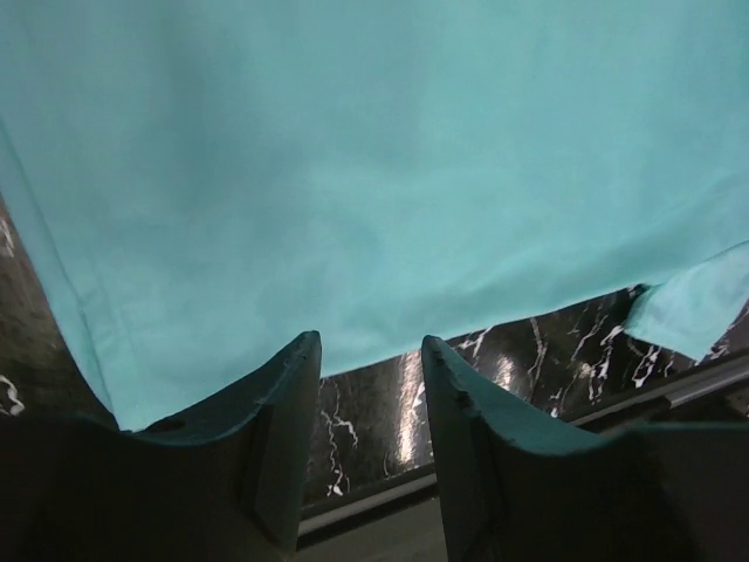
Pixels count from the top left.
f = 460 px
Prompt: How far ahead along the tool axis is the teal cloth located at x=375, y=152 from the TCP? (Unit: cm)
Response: 9.9 cm.

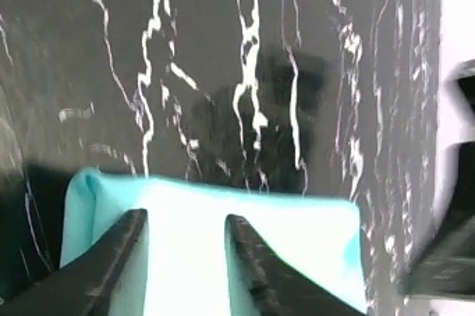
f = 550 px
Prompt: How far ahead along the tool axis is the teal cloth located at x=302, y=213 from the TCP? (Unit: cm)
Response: 6.5 cm.

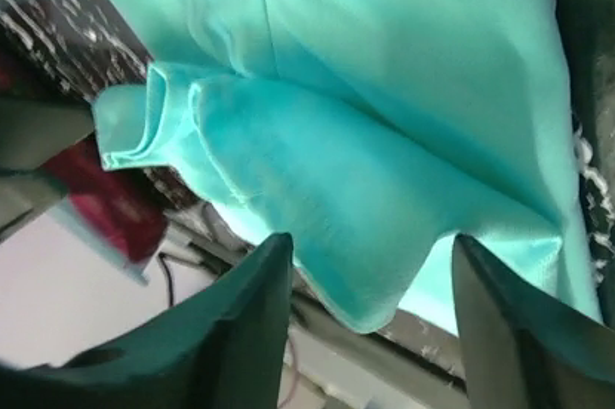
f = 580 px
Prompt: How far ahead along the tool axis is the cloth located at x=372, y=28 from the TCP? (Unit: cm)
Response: 5.1 cm.

